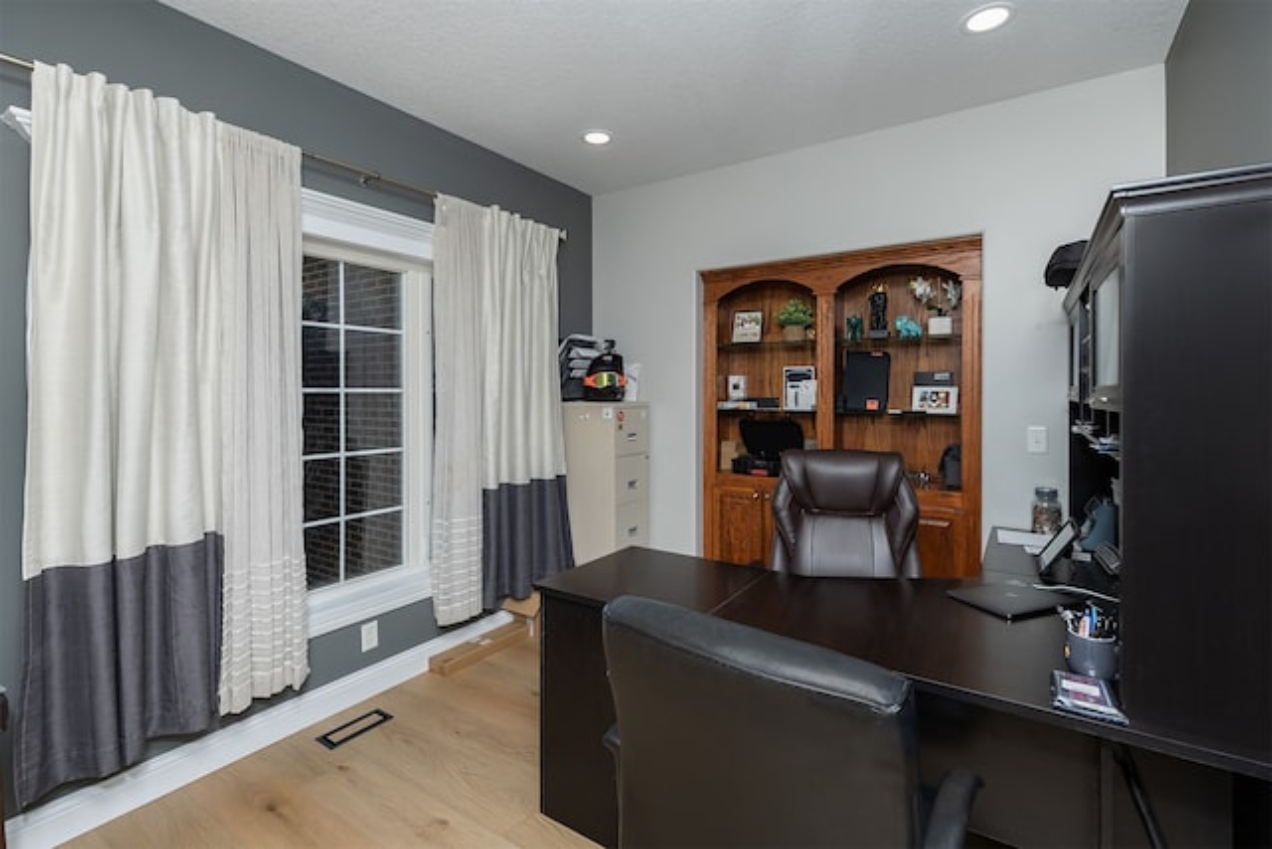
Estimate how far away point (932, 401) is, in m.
3.299
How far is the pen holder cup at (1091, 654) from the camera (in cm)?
123.8
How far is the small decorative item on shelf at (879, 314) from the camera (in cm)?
343.8
